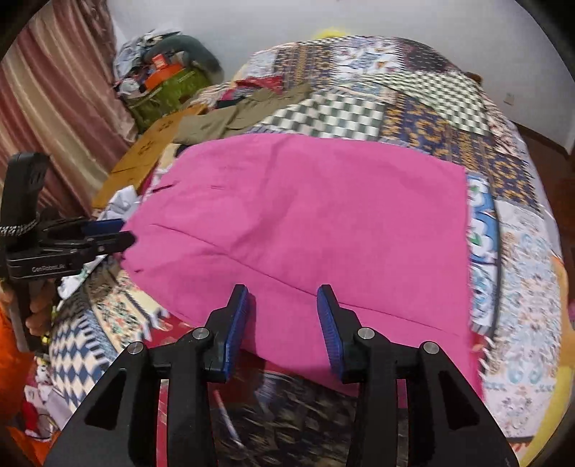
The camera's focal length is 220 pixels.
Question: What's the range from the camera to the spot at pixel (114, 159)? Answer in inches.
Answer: Depth: 49.3 inches.

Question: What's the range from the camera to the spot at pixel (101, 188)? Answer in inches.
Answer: Depth: 25.0 inches.

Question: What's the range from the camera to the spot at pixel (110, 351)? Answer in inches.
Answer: Depth: 4.0 inches.

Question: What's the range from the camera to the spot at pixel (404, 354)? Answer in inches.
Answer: Depth: 2.6 inches.

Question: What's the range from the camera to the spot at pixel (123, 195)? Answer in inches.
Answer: Depth: 18.9 inches.

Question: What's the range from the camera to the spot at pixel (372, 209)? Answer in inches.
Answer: Depth: 6.1 inches.

